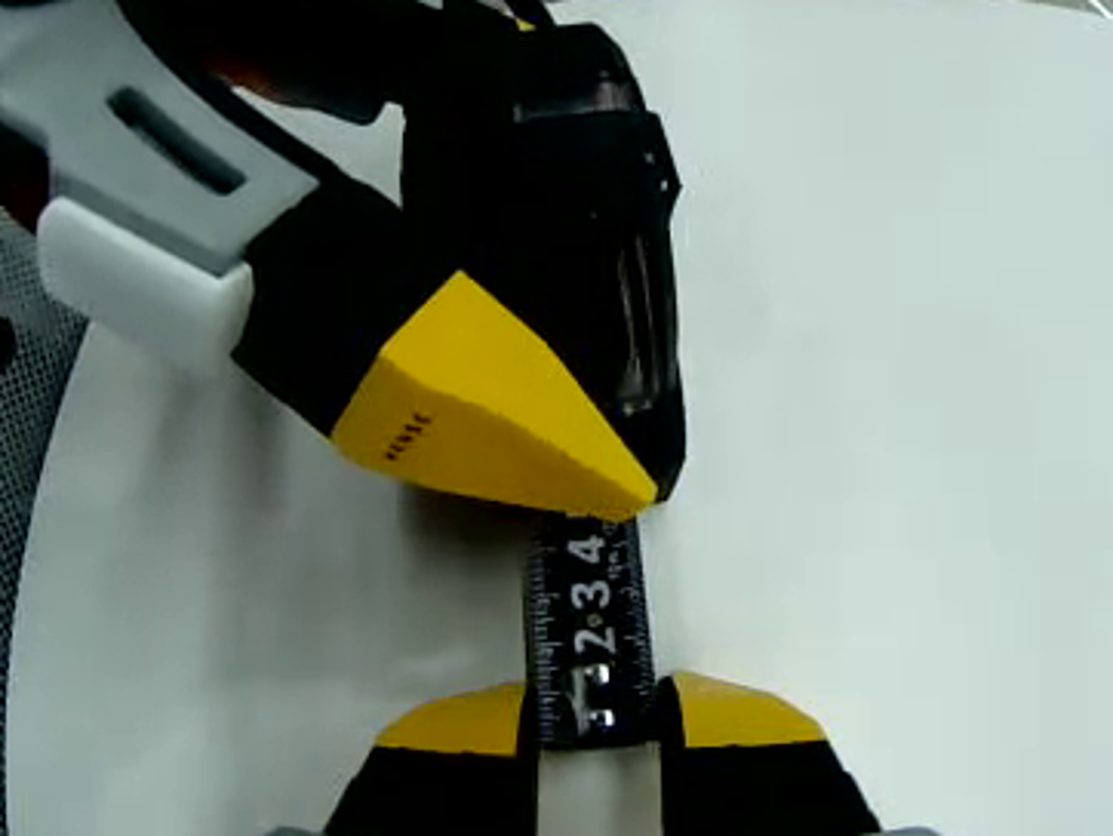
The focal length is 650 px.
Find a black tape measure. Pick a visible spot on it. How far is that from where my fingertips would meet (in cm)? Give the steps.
Where the fingertips would meet: at (623, 674), depth ≈ 12.5 cm
Black tape measure: at (591, 677), depth ≈ 10.8 cm
Forward = object depth − fingertip depth = 10.8 − 12.5 = -1.7 cm
Right of the fingertips ≈ -0.6 cm
Down from the fingertips ≈ -0.8 cm
Straight-line distance = √(forward² + right² + down²) = √((-1.7)² + (-0.6)² + (-0.8)²) = 2.0 cm
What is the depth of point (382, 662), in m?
0.131
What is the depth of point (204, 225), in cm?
7.1
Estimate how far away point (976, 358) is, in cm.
15.8
